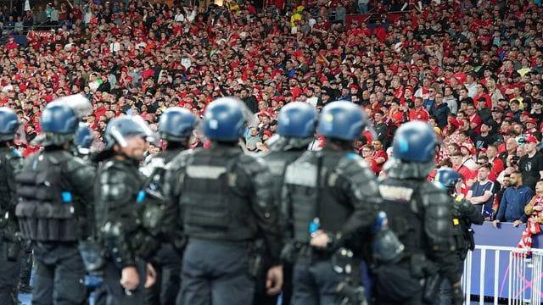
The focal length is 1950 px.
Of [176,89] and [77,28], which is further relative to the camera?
[77,28]

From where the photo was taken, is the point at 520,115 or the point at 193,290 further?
the point at 520,115

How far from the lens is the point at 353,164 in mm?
13719

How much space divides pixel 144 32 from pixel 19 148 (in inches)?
1105

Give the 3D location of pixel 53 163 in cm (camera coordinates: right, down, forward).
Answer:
(-188, 10, 1673)

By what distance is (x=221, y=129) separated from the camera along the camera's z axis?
14328 mm

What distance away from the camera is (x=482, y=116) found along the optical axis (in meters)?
34.4

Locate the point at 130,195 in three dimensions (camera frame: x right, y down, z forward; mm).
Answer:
(-1126, 341, 15516)

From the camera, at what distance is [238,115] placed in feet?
47.2

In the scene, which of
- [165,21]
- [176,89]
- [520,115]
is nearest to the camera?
[520,115]

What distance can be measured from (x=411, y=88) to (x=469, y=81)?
136cm

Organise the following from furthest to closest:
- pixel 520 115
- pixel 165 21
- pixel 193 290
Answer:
pixel 165 21 → pixel 520 115 → pixel 193 290

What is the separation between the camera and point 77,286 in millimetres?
16672

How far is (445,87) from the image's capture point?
3722cm

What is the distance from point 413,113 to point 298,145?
19.5m

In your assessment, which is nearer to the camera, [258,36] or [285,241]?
[285,241]

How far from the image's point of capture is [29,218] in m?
17.0

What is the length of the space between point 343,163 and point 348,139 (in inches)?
16.9

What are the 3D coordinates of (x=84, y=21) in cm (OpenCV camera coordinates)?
(-638, -447, 6637)

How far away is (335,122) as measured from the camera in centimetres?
1417

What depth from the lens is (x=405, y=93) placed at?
3803 cm

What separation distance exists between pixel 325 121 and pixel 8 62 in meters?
48.1

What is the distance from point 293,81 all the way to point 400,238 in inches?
1131
